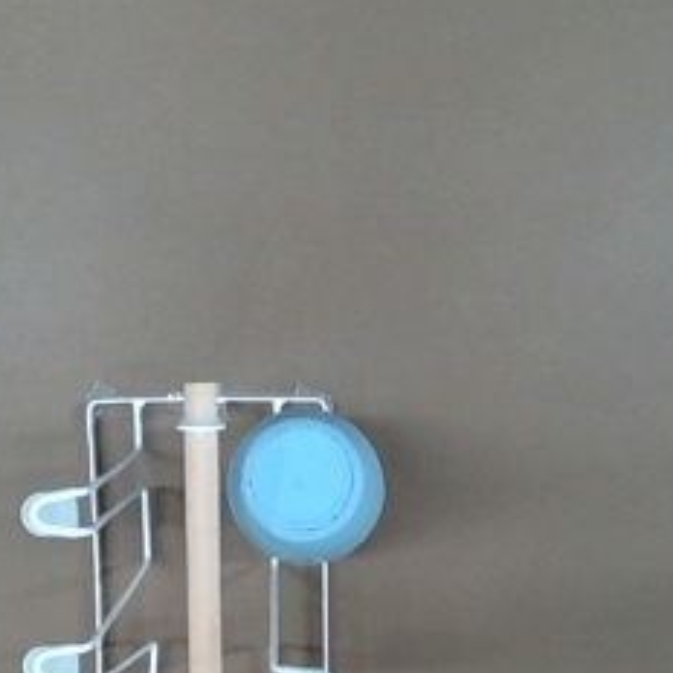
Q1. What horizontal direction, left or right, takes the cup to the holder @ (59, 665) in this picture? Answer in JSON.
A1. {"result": "left"}

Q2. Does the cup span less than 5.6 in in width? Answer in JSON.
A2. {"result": true}

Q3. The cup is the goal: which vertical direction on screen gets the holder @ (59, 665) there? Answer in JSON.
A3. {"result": "up"}

